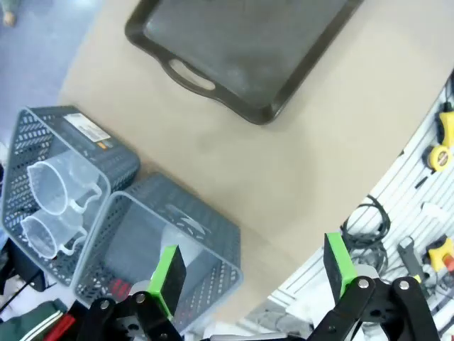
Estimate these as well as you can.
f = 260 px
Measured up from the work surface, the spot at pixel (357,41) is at 0.0 inches.
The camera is 16.2 inches above the work surface.
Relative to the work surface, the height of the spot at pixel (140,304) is 13.6 inches.
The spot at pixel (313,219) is 0.0 inches above the work surface.
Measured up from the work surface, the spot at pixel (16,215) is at 3.2 inches.
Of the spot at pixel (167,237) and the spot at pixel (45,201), the spot at pixel (167,237) is lower.
